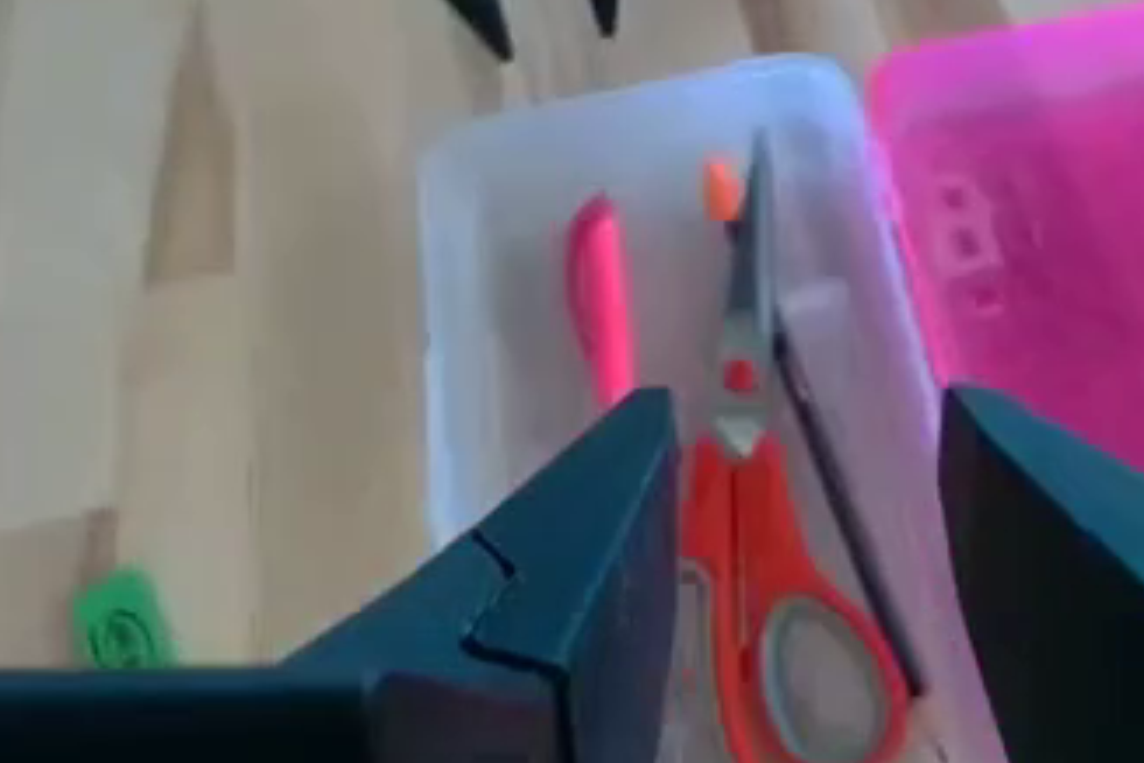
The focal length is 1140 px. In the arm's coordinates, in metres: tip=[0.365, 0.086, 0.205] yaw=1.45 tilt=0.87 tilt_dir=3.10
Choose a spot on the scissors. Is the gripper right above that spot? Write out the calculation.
Scissors: pixel (785, 670)
Where the gripper would land: (835, 699)
Offset right in the image ≈ -0.012 m
Offset up in the image ≈ 0.008 m
Image right, in the arm's axes = (cos(yaw), sin(yaw)) = (cos(1.45), sin(1.45)) = (0.121, 0.993)
Image up, in the arm's axes = (-sin(yaw), cos(yaw)) = (-0.993, 0.121)
Move = offset right × image right + offset up × image up = -0.012 × (0.121, 0.993) + 0.008 × (-0.993, 0.121) = (-0.009, -0.011) m
Target = tip + move = (0.365, 0.086) + (-0.009, -0.011) = (0.356, 0.075) m
Length of the move = √((-0.009)² + (-0.011)²) = 0.014 m
Lined up (within 0.02 m)? 0.014 < 0.02, so yes
